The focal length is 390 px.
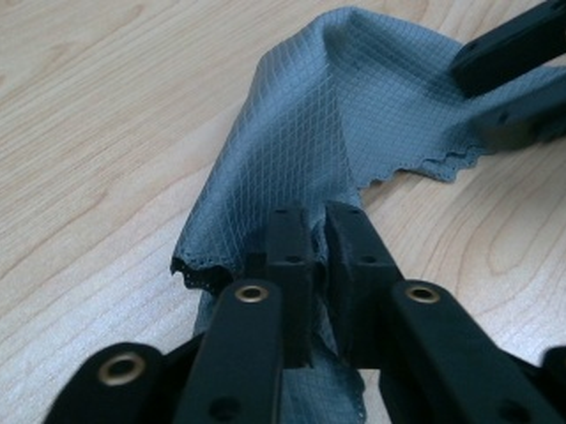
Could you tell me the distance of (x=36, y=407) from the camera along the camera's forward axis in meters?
0.114

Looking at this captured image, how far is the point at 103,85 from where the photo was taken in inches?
7.23

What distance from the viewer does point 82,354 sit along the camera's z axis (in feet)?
0.402

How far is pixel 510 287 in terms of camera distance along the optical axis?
13.9 cm

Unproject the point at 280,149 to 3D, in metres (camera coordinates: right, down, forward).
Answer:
(-0.001, -0.019, 0.117)

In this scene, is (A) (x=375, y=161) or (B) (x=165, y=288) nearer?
(B) (x=165, y=288)

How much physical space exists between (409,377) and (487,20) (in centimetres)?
22.6

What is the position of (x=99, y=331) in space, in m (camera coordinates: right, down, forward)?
(-0.061, 0.040, 0.126)

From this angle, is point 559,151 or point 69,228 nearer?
point 69,228

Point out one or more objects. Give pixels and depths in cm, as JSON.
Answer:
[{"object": "grey cloth", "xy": [317, 133], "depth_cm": 12.1}]

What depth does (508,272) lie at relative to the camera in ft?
0.464

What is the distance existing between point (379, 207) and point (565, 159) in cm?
8.9

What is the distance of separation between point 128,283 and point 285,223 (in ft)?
0.239

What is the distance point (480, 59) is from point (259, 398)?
0.157 metres

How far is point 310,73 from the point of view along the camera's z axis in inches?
4.67

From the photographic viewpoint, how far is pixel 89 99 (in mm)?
179

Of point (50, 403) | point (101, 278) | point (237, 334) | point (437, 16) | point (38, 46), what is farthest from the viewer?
point (437, 16)

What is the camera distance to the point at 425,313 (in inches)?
2.57
